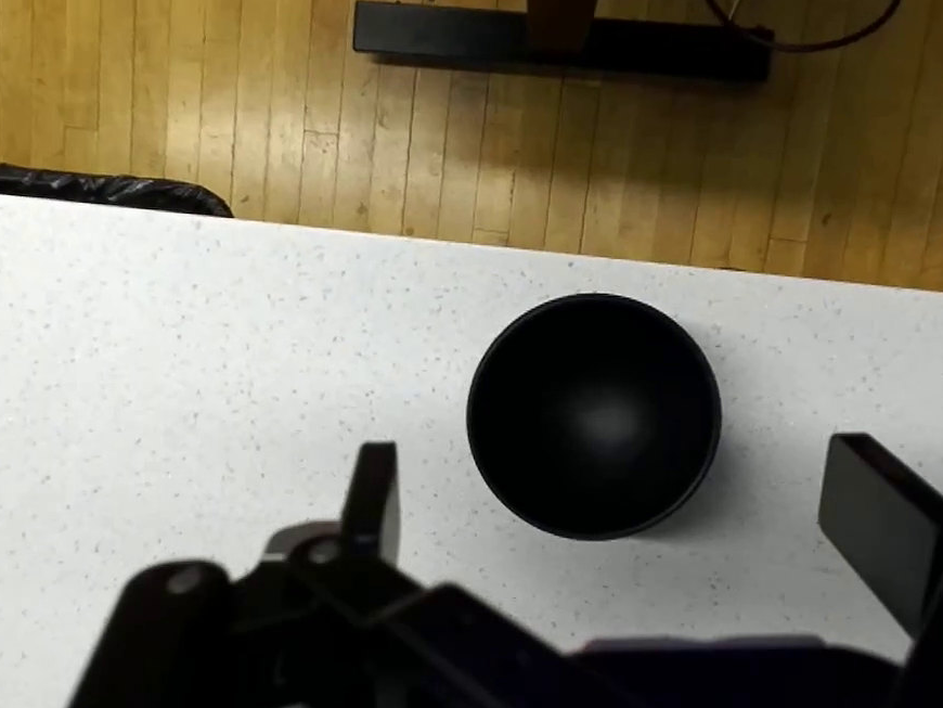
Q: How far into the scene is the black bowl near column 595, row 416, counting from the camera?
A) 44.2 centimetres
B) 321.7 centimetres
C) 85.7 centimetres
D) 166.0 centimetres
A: A) 44.2 centimetres
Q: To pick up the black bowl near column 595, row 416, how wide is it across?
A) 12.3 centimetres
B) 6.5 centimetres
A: A) 12.3 centimetres
